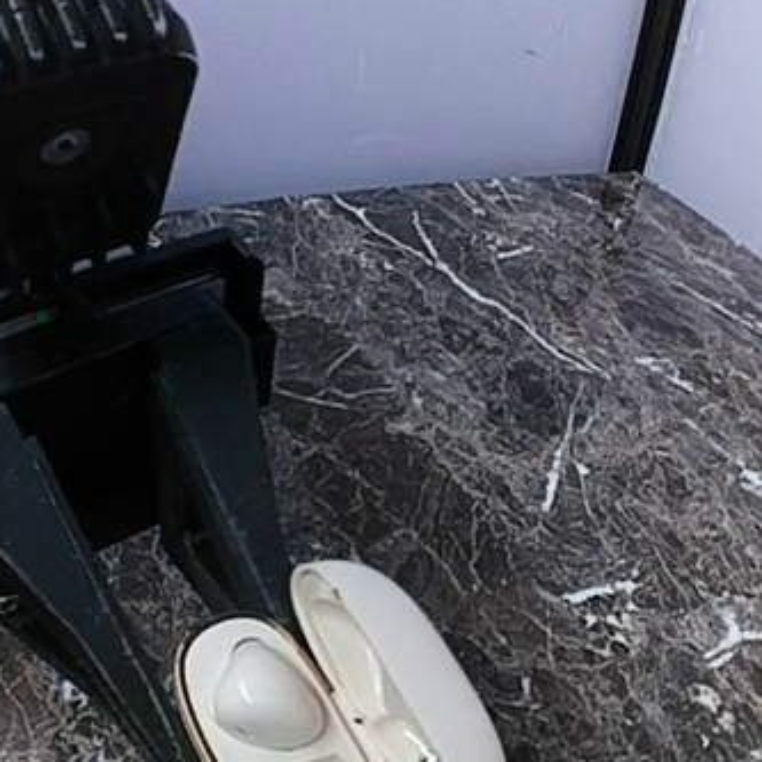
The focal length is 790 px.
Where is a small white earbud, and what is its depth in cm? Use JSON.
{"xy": [264, 705], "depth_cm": 11.3}
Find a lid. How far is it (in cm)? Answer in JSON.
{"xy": [417, 717], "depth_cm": 10.8}
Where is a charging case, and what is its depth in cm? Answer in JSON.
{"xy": [371, 705], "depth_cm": 11.3}
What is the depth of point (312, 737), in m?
0.114
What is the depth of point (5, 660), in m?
0.287
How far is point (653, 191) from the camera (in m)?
0.734
